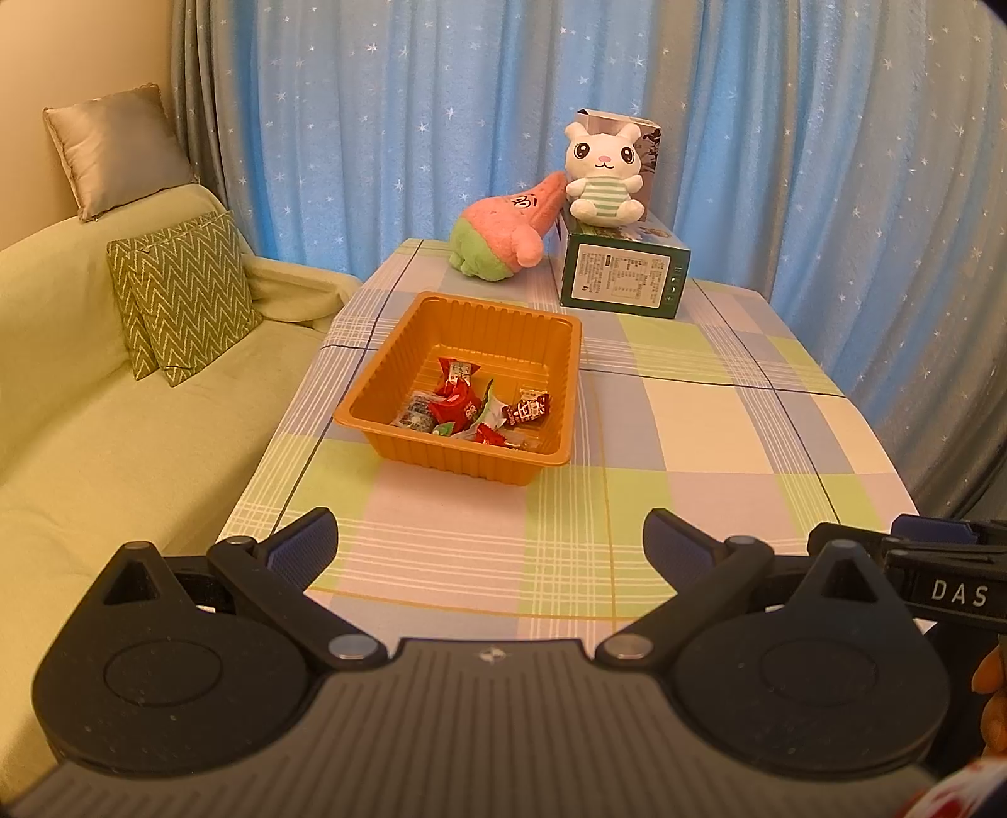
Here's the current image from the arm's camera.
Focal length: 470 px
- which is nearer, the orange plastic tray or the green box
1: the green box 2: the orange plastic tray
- 2
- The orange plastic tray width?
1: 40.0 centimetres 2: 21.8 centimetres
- 2
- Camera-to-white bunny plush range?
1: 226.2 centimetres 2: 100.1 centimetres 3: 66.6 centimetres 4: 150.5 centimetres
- 3
